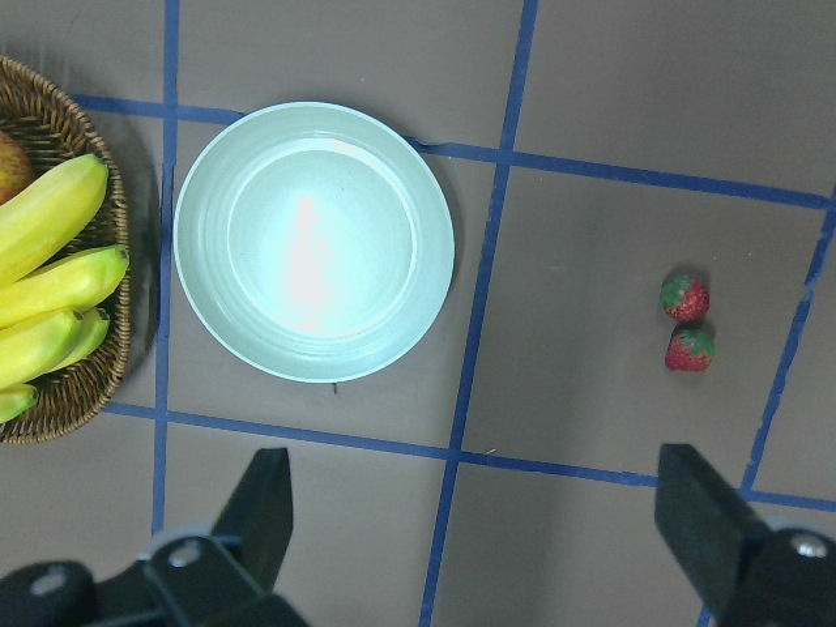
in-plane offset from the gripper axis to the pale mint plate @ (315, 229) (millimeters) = left 99, then up 38
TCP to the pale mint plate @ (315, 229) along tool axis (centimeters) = 29.3
